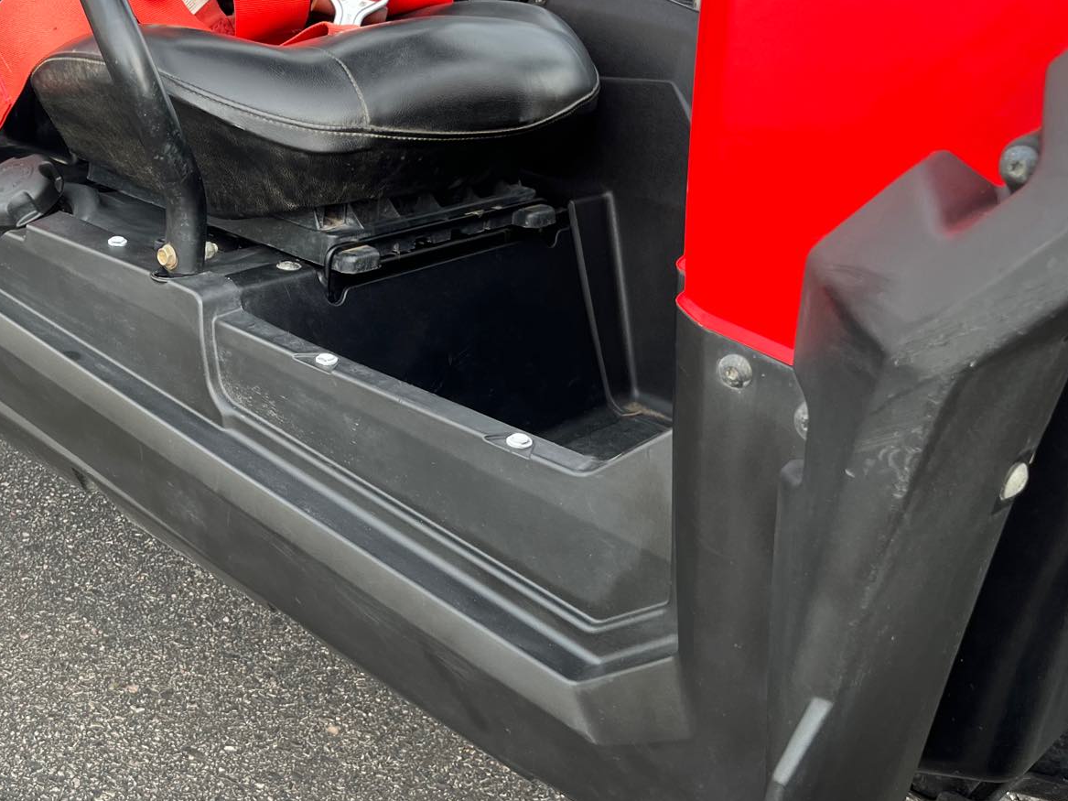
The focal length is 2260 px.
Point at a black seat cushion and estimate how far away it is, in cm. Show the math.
Pixel: (339, 106)
Edges: (54, 122), (597, 85)
Apparent size = sqrt((597 - 54)^2 + (122 - 85)^2) = 544 px
Physical size ≈ 47.5 cm
Depth = focal length * physical size / apparent size = 2260 * 47.5 / 544 = 197.3 cm
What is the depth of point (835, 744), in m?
1.46
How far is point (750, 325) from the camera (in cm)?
147.9
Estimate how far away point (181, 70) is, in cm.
195.8
